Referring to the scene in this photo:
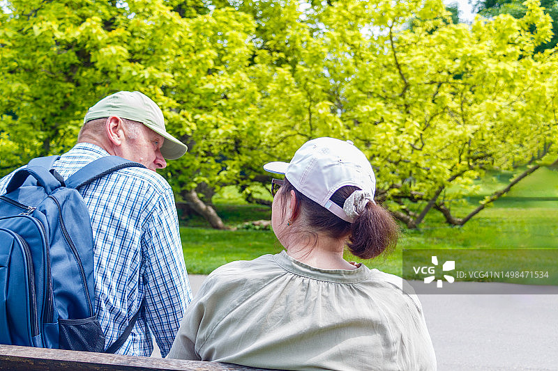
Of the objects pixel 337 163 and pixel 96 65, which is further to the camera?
pixel 96 65

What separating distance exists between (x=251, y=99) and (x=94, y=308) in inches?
327

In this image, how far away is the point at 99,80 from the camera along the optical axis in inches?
357

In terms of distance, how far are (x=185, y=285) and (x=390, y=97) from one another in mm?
8536

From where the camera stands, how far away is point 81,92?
365 inches

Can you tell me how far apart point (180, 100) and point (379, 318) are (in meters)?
8.89

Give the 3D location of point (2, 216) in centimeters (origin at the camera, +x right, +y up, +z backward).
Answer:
(-81, -9, -157)

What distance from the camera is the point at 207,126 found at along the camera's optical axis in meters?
9.02

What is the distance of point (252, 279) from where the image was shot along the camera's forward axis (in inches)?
52.6

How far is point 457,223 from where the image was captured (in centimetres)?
1123

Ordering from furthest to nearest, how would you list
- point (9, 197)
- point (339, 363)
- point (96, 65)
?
point (96, 65) → point (9, 197) → point (339, 363)

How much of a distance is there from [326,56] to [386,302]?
335 inches

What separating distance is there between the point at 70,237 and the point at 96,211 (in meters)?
0.16

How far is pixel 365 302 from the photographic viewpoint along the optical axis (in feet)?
4.23

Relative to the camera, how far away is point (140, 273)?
5.73 ft

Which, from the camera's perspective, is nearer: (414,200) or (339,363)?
(339,363)

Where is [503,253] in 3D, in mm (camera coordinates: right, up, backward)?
(3963, -1196, -9438)

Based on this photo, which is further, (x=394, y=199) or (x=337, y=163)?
(x=394, y=199)

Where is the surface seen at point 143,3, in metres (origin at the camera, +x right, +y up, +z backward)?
(-2.12, 2.85, -8.33)

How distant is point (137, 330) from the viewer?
180 cm

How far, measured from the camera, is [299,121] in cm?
1025

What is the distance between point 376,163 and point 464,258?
2173mm

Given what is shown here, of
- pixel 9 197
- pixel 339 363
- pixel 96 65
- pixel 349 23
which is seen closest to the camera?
pixel 339 363
